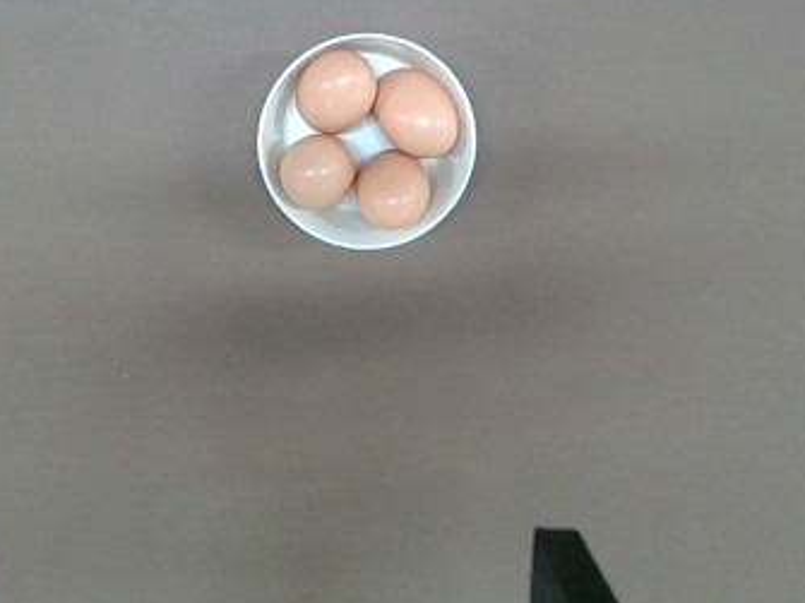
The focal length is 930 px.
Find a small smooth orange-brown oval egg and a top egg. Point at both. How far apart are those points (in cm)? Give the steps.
Small smooth orange-brown oval egg: at (335, 94), depth ≈ 49.9 cm
Top egg: at (414, 109), depth ≈ 50.4 cm
Gap across the image ≈ 4.3 cm
Depth gap = 50.4 - 49.9 = 0.5 cm
Straight-line distance = √(gap across the image² + depth gap²) = √(4.3² + 0.5²) = 4.3 cm
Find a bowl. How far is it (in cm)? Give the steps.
Pixel: (335, 227)
Opposite edges: (258, 141), (474, 141)
Size in pixels = 474 - 258 = 216 px
Real size ≈ 12.1 cm
Depth = focal length × real size / size in pixels = 930 × 12.1 / 216 = 52.1 cm
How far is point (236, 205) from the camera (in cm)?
56.4
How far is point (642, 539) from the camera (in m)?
0.617
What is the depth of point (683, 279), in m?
0.576
